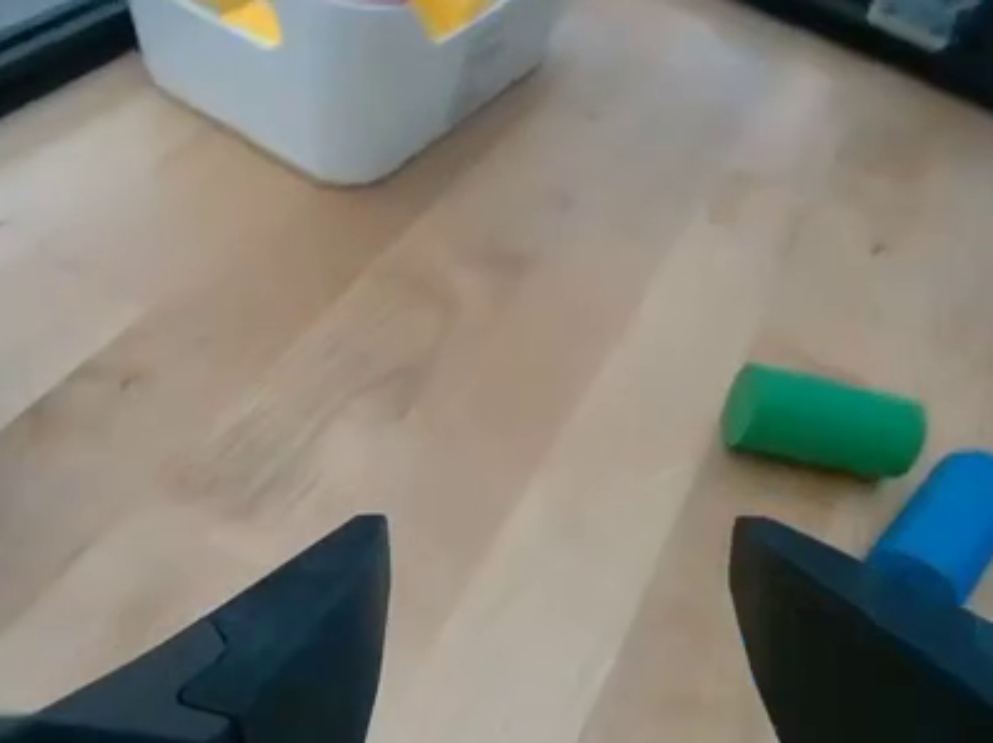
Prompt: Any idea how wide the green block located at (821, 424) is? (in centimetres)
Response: About 2.9 cm, judging by the image.

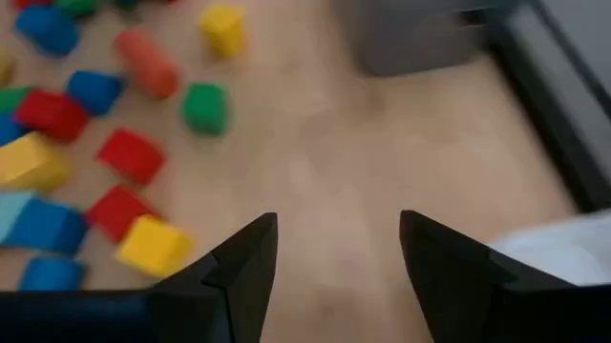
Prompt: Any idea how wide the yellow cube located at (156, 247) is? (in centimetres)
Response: About 4.0 cm, judging by the image.

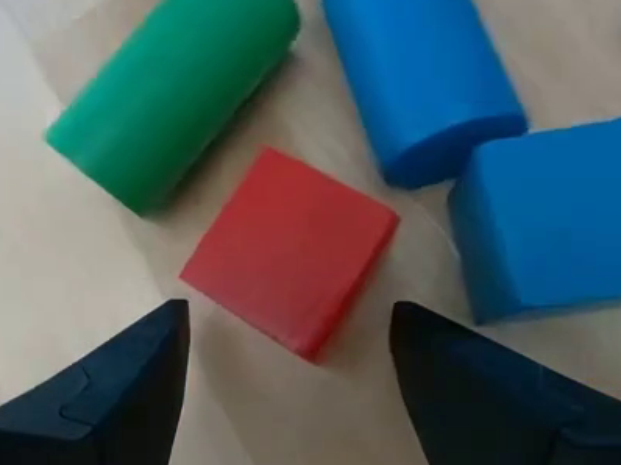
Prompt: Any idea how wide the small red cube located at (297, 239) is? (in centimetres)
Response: About 2.8 cm, judging by the image.

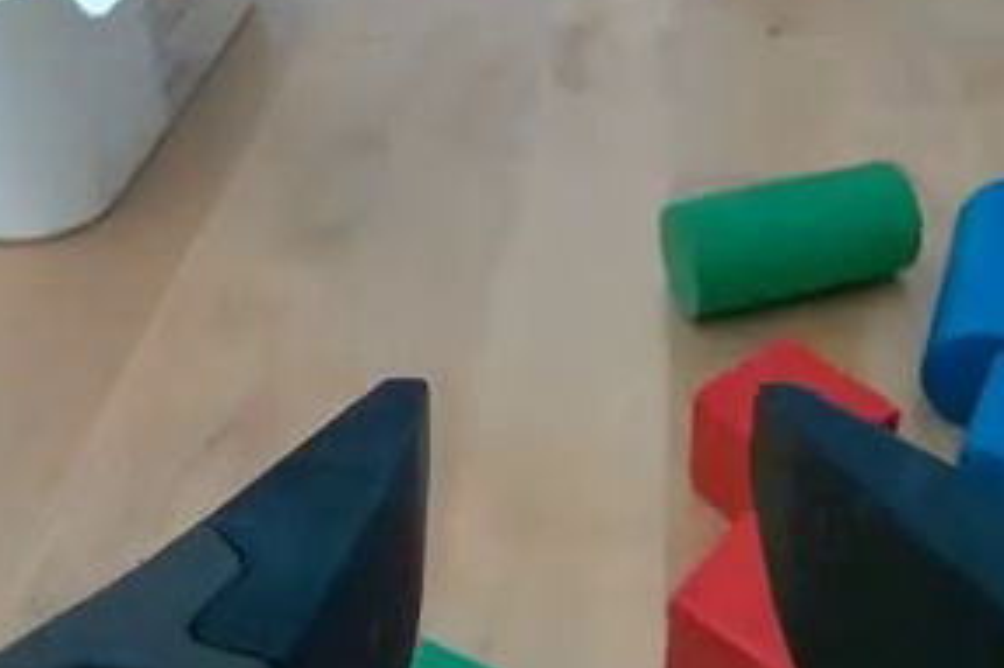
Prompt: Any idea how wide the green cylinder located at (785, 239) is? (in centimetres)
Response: About 3.0 cm, judging by the image.

